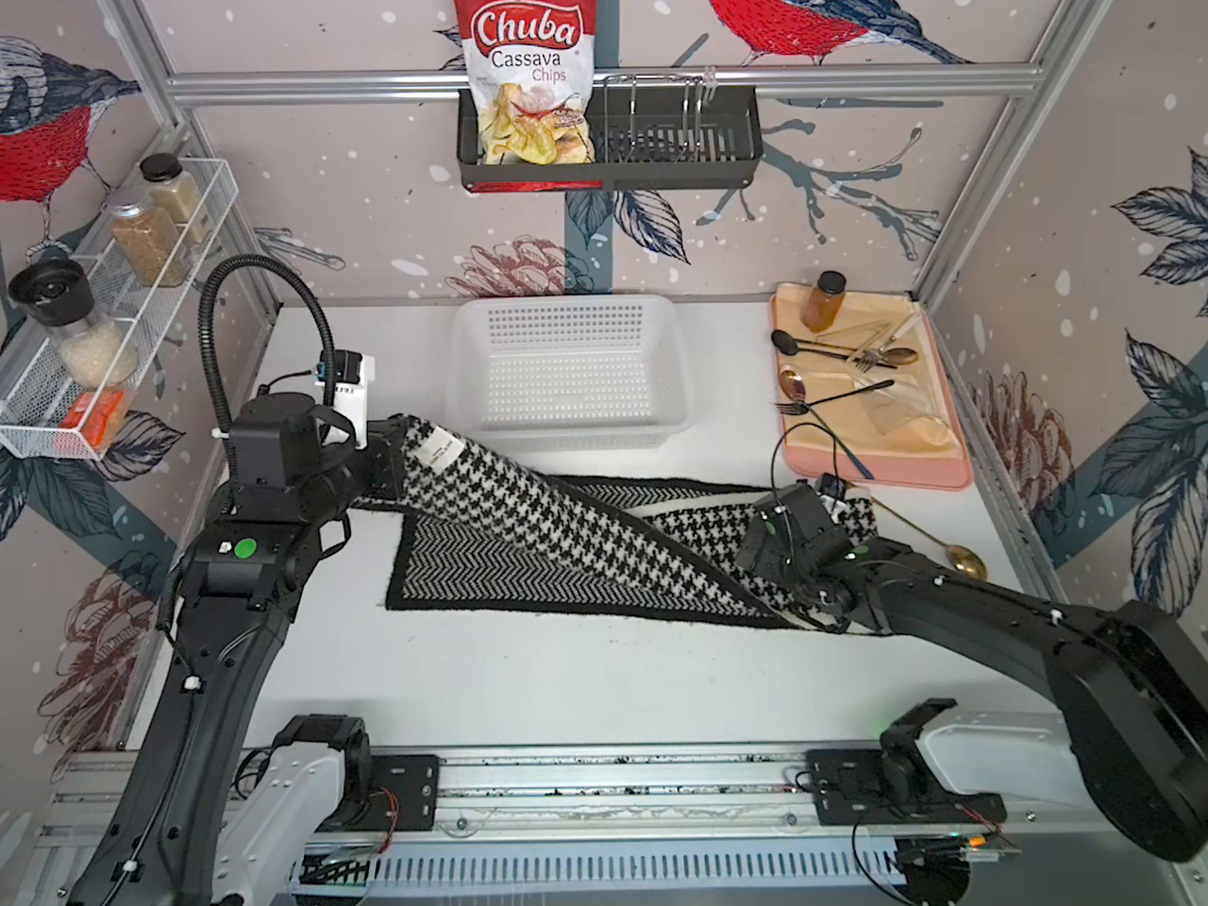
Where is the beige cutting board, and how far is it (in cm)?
(874, 378), 111.3 cm
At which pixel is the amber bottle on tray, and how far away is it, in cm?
(821, 307), 114.6 cm
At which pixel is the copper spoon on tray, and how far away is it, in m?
(790, 382), 1.081 m
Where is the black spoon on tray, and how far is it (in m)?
(782, 342), 1.150 m
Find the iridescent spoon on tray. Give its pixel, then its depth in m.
(894, 353), 1.133 m
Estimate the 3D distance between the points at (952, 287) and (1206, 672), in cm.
86.7
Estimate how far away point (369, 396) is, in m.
0.659
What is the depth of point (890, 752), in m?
0.676
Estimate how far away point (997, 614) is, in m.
0.517
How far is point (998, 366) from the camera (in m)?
1.069
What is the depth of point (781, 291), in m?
1.222
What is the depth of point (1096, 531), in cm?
88.6
